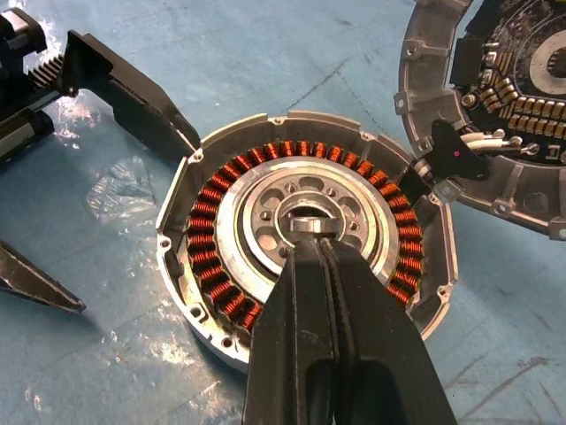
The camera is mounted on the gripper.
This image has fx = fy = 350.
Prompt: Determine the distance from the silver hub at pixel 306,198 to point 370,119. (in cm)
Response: Just about 9.8 centimeters.

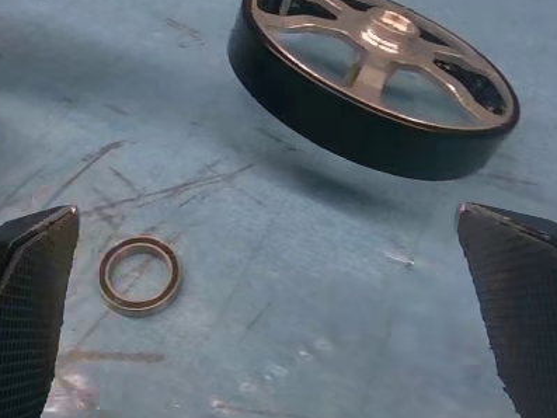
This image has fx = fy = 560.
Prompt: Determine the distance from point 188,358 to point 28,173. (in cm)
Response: Just about 7.2 centimeters.

